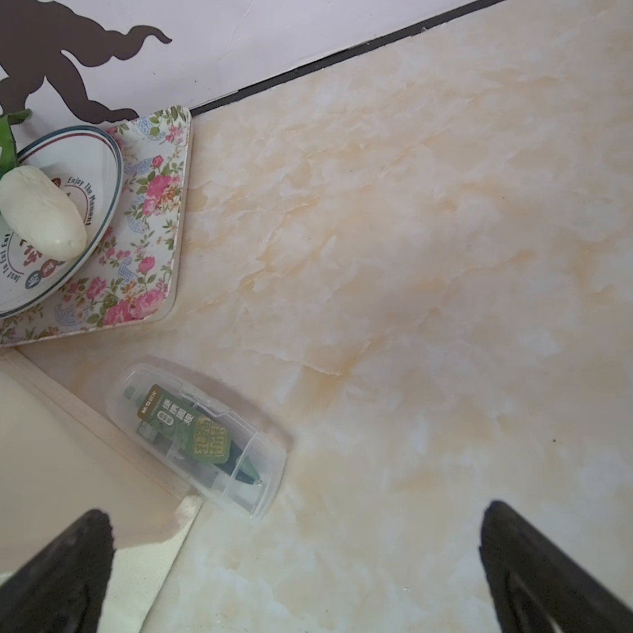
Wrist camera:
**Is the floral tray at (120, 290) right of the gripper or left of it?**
Going by the photo, left.

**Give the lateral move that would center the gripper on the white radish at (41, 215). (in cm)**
21.1 cm to the left, more or less.

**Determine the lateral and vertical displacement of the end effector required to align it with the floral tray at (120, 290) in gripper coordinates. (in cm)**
Go 14.9 cm to the left and 3.7 cm down.

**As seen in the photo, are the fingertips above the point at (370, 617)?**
Yes.

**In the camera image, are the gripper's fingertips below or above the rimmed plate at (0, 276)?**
In the camera image, the gripper's fingertips are below the rimmed plate at (0, 276).

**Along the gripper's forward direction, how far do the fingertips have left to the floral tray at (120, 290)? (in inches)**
About 8.9 in, forward only.

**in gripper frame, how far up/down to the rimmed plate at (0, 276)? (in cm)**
Move the gripper 4.3 cm down.

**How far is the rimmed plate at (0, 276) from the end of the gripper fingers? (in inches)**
Looks like 15.6 in.

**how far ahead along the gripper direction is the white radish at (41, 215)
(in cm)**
24.6 cm ahead.

